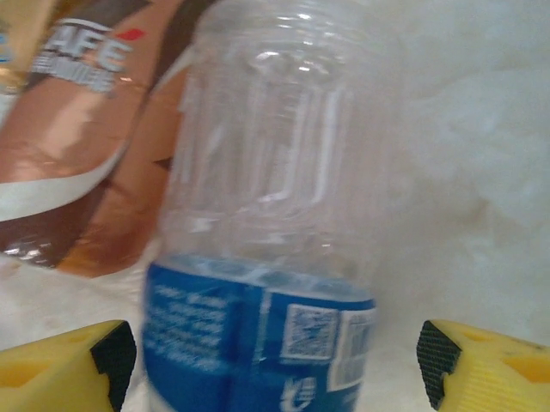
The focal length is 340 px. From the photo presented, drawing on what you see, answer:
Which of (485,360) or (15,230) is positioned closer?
(485,360)

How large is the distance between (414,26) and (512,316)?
11.0cm

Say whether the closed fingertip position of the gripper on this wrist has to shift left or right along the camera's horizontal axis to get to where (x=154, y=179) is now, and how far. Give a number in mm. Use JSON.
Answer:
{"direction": "left", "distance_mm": 42}

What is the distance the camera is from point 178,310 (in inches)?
2.98

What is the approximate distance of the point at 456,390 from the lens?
0.076 m

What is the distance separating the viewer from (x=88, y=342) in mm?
77

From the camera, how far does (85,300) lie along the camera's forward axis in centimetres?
15.9

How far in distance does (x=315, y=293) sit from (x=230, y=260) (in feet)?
0.069

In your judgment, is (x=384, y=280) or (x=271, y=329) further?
(x=384, y=280)

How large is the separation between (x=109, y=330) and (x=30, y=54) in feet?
0.351

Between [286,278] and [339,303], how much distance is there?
0.014 m

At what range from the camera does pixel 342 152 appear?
132 millimetres

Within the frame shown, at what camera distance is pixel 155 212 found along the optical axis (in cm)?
11.9

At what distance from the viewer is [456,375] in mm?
76

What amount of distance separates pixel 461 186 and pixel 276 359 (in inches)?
3.52

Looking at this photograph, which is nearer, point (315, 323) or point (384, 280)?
point (315, 323)

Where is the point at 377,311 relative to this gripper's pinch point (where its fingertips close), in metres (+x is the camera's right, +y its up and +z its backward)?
(0.036, -0.001, -0.028)

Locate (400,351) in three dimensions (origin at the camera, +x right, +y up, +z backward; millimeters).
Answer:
(44, -50, -117)

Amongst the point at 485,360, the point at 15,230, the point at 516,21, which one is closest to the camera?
the point at 485,360

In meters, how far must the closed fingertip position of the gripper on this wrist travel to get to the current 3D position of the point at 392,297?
0.049

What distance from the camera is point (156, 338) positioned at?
0.078 meters

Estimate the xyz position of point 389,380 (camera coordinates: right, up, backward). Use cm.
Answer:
(4.0, -6.0, -11.7)

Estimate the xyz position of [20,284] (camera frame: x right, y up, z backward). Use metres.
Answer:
(-0.132, -0.039, -0.173)

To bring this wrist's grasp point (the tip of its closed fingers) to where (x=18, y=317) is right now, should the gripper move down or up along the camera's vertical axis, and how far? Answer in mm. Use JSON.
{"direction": "down", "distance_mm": 20}

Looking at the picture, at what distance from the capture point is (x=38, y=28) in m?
0.122

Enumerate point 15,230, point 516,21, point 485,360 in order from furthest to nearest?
1. point 516,21
2. point 15,230
3. point 485,360
